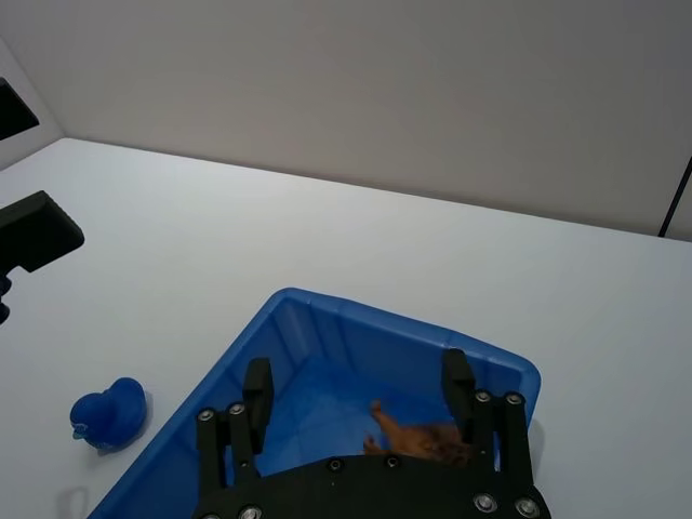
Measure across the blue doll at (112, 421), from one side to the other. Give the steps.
Actual size ≈ 4.7 cm
Opposite edges: (98, 392), (125, 447)
Size in pixels = sqrt((125 - 98)^2 + (447 - 392)^2) = 61 px
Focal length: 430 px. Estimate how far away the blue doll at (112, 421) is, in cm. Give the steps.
Depth = focal length * actual size / size in pixels = 430 * 4.7 / 61 = 33.1 cm
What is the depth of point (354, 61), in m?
0.423
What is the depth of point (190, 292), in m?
0.435
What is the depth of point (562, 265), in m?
0.368
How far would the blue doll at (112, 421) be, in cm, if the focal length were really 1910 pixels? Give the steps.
Depth = focal length * actual size / size in pixels = 1910 * 4.7 / 61 = 147.2 cm
